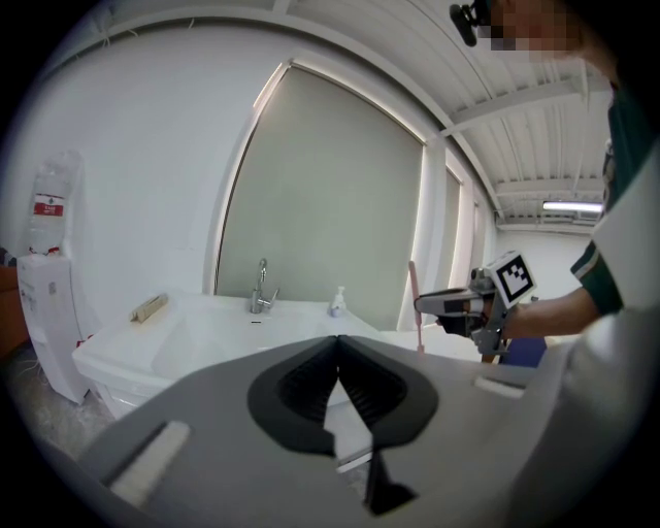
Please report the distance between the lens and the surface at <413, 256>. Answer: 1.439 metres
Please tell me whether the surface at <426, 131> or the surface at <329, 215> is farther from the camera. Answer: the surface at <426, 131>
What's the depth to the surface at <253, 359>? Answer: 0.070 metres
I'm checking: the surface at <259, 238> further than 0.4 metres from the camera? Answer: yes
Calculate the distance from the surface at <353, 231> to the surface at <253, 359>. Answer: 1.084 metres
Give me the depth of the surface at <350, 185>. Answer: 1.040 metres
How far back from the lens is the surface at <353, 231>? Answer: 1.099 metres
